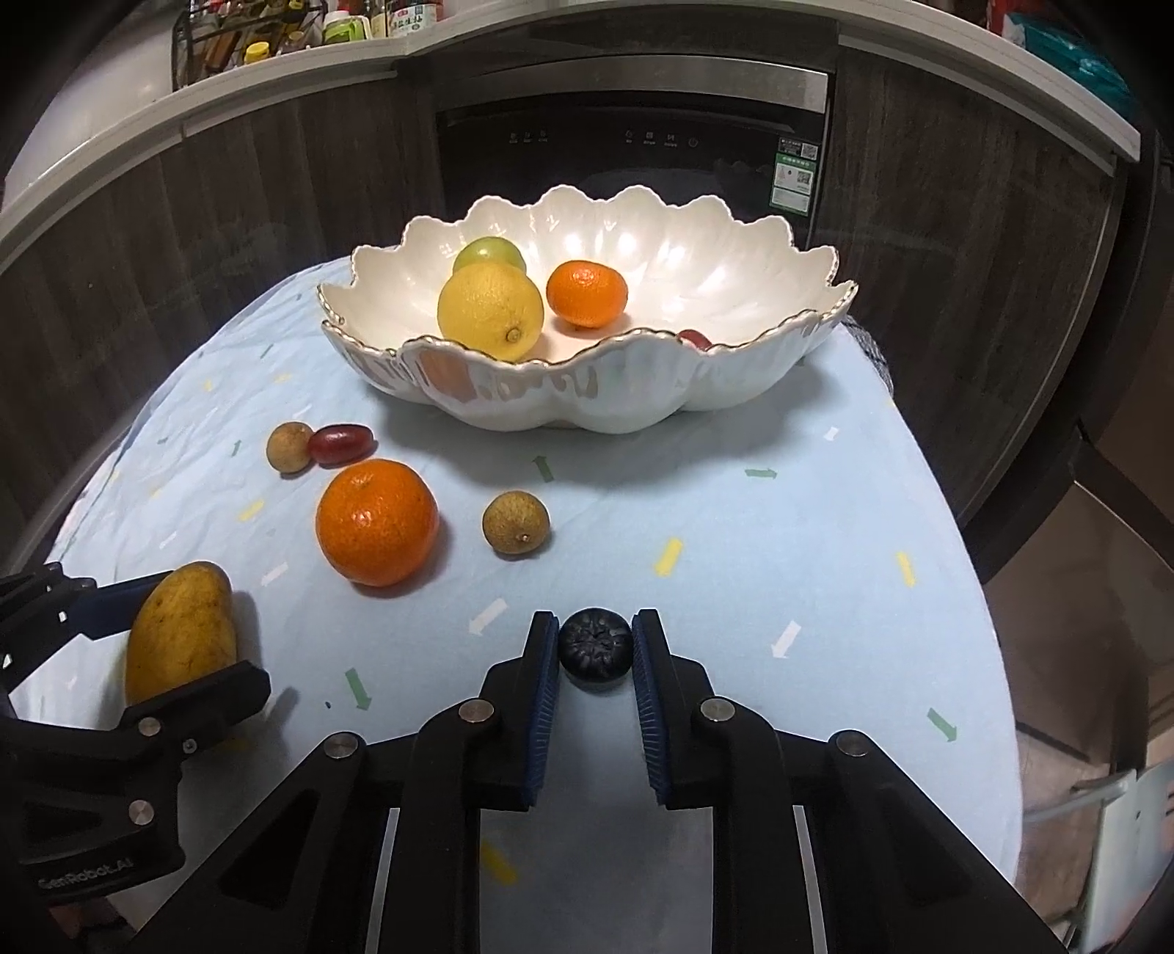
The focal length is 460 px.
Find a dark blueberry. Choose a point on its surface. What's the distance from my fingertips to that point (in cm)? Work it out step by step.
Where the fingertips would meet: pixel (598, 630), depth ~ 12.9 cm
Dark blueberry: pixel (596, 637), depth ~ 11.5 cm
Ahead = object depth - fingertip depth = 11.5 - 12.9 = -1.4 cm
Right of the fingertips ~ 0.0 cm
Down from the fingertips ~ -0.2 cm
Distance = sqrt(ahead**2 + right**2 + down**2) = sqrt((-1.4)**2 + 0.0**2 + (-0.2)**2) = 1.4 cm
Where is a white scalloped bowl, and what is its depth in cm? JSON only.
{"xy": [698, 269], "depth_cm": 28.3}
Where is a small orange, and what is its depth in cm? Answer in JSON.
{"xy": [376, 521], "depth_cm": 13.0}
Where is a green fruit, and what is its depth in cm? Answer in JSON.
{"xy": [486, 249], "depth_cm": 24.9}
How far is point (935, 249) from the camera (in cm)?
30.5
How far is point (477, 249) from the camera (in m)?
0.25
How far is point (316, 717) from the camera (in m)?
0.11
